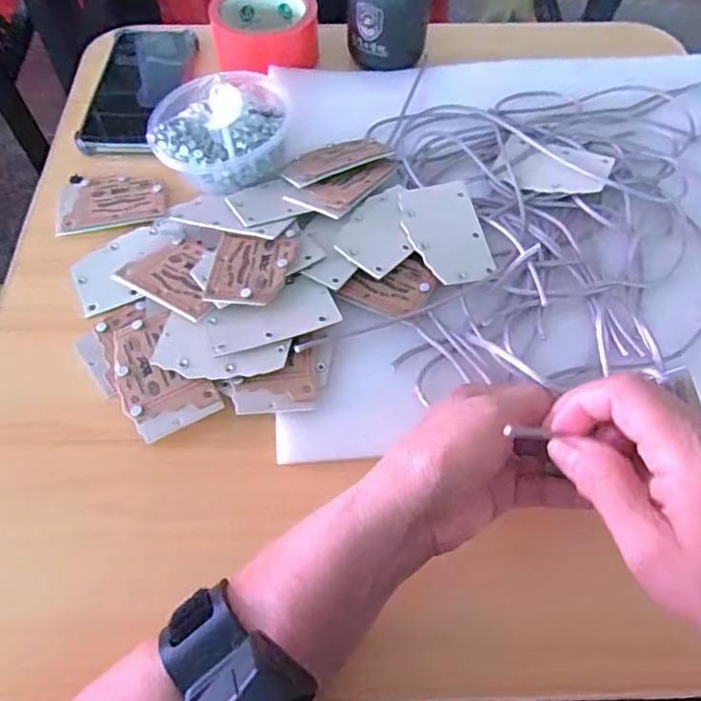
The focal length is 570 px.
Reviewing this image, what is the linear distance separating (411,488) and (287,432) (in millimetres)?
114

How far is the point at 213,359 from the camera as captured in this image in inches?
14.05

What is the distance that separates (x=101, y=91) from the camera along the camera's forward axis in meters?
0.51

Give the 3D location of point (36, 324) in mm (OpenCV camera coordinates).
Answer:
(-219, -18, 396)

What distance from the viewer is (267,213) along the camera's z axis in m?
0.41

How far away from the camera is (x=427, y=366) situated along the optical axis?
1.214 ft

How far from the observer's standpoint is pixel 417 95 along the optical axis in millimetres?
505

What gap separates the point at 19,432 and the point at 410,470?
9.95 inches

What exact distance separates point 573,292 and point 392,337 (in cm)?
13.4

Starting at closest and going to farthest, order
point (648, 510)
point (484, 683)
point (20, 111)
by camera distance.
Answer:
point (648, 510) < point (484, 683) < point (20, 111)

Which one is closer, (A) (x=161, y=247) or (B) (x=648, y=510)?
(B) (x=648, y=510)

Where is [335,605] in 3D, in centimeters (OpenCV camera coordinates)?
(-0.7, 11.3, 25.1)

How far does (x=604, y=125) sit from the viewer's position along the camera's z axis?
481 mm

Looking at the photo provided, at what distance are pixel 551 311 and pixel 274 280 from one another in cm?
19.0

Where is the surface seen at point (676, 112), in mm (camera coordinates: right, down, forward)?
(284, -207, 493)

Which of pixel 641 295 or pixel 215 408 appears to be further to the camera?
pixel 641 295

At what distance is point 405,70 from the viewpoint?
53.3 centimetres

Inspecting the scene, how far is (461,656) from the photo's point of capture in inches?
13.02

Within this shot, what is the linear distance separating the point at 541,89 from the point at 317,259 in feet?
0.91

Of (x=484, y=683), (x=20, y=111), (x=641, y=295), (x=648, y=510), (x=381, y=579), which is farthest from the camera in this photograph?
(x=20, y=111)

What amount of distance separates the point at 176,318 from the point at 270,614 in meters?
0.21

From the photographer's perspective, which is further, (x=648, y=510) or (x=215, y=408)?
(x=215, y=408)

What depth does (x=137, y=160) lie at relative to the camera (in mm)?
483
